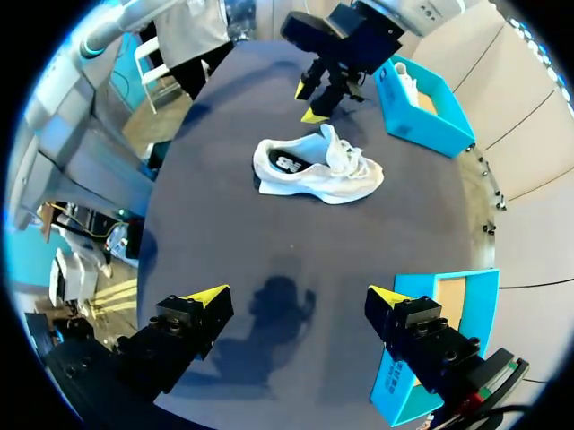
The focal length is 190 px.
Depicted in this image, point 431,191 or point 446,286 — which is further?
point 431,191

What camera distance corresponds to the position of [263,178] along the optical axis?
1.199 feet

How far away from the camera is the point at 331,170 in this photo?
32.6 centimetres

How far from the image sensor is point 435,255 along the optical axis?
41.1cm

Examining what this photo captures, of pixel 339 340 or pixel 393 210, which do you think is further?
pixel 393 210

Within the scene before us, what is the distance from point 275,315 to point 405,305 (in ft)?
1.12

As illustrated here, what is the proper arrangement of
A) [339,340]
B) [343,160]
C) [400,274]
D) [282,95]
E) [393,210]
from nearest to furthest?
[343,160] → [339,340] → [400,274] → [393,210] → [282,95]

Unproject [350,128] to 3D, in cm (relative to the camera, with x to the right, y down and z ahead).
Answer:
(14.4, -26.3, 48.1)

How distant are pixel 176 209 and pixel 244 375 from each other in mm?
434

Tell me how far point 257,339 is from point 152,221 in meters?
0.39

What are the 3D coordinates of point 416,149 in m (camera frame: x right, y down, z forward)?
(0.372, -0.227, 0.487)

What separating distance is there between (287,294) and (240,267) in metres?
0.11

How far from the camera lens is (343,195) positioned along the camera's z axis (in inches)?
15.56

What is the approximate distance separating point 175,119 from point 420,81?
1.95m

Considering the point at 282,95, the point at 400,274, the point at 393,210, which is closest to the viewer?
the point at 400,274

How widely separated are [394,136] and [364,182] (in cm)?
26.5

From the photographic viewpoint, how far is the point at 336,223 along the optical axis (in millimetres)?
413

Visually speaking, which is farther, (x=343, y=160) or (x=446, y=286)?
(x=446, y=286)

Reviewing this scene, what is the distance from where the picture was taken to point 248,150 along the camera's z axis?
442 millimetres

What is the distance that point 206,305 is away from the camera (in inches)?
2.84

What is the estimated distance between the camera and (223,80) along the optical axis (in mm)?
513

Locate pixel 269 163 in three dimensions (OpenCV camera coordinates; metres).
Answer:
(-0.055, -0.104, 0.332)

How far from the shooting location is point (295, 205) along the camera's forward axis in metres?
0.42
